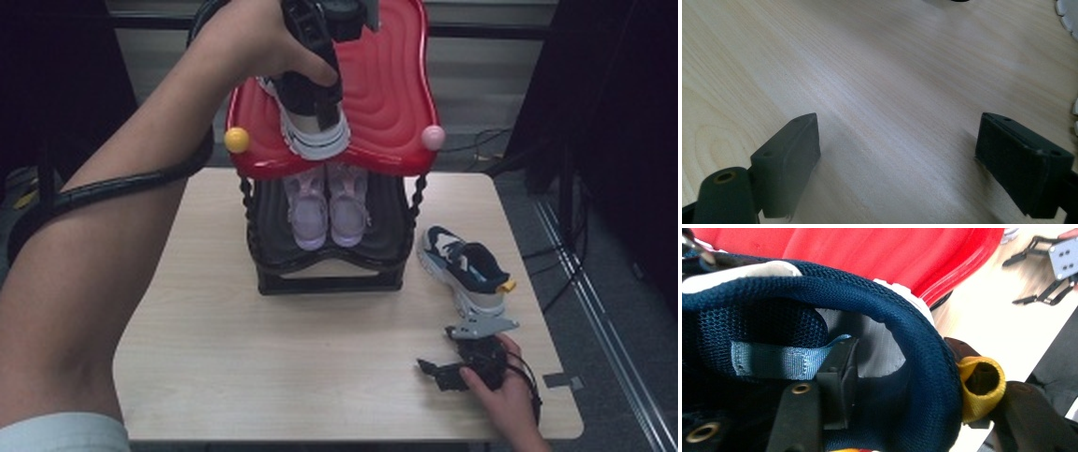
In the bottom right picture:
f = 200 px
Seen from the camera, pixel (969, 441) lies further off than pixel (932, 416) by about 39.7 centimetres.
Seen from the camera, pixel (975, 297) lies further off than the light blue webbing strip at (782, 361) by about 34.3 centimetres.
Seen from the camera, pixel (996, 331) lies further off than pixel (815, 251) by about 29.5 centimetres.
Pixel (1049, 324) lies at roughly 42.2 centimetres from the camera.
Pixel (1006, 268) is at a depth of 43.1 centimetres.
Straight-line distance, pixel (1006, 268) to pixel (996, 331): 13.8 centimetres.
